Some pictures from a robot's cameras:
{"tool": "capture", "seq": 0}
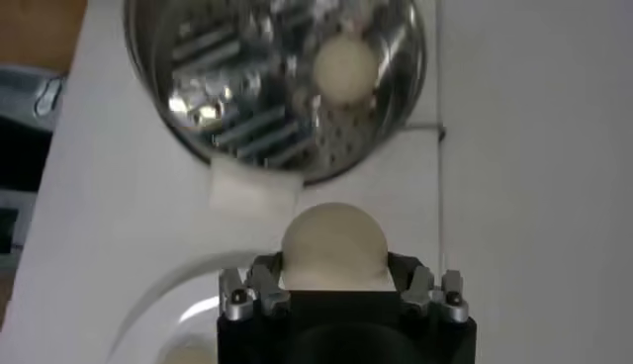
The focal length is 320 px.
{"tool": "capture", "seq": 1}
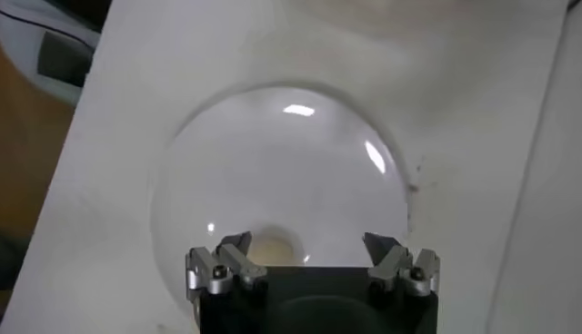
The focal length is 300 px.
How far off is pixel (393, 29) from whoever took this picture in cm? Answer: about 39.9 centimeters
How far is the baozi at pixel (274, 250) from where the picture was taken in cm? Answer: about 37.6 centimeters
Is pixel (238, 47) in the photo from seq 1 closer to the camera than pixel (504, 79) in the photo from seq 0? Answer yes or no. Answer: yes
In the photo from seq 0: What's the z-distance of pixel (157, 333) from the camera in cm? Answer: about 41.5 centimeters
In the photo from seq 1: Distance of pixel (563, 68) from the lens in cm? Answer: about 40.7 centimeters
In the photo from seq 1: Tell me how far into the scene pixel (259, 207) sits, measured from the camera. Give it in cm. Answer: about 37.7 centimeters
